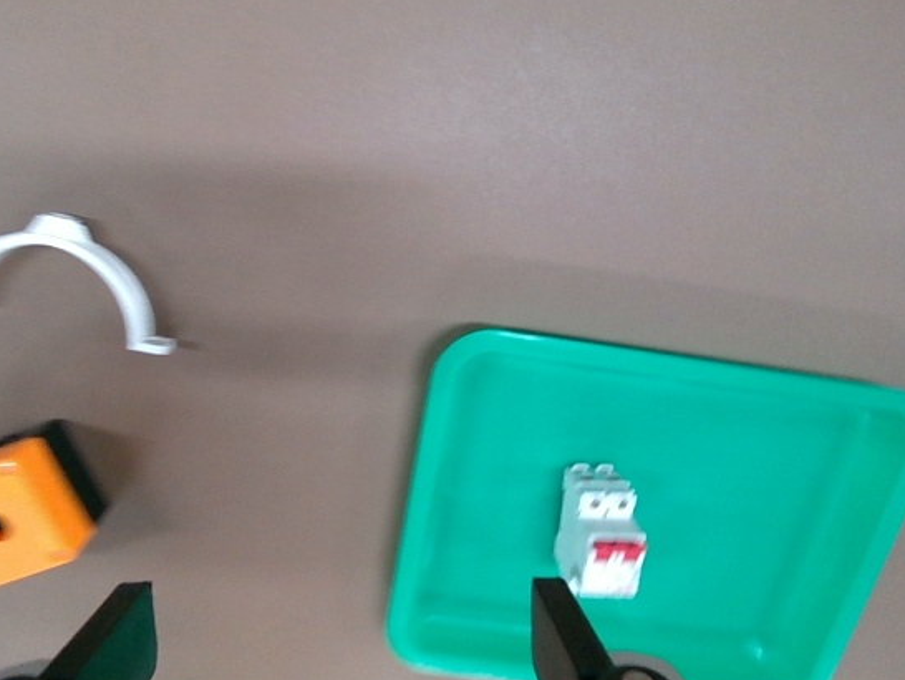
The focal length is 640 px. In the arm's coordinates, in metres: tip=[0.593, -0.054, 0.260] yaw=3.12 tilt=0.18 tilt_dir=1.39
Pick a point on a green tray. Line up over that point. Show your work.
Green tray: pixel (769, 475)
Spot straight below the gripper: (376, 330)
Gap right in the image ≈ 0.277 m
Gap up in the image ≈ -0.106 m
Image right, in the arm's axes = (cos(yaw), sin(yaw)) = (cos(3.12), sin(3.12)) = (-1.000, 0.022)
Image up, in the arm's axes = (-sin(yaw), cos(yaw)) = (-0.022, -1.000)
Move = gap right × image right + gap up × image up = 0.277 × (-1.000, 0.022) + (-0.106) × (-0.022, -1.000) = (-0.275, 0.112) m
Target = tip + move = (0.593, -0.054) + (-0.275, 0.112) = (0.318, 0.058) m
Distance to move = √((-0.275)² + 0.112²) = 0.297 m
Lined up before the move (within 0.02 m)? 0.297 ≥ 0.02, so no
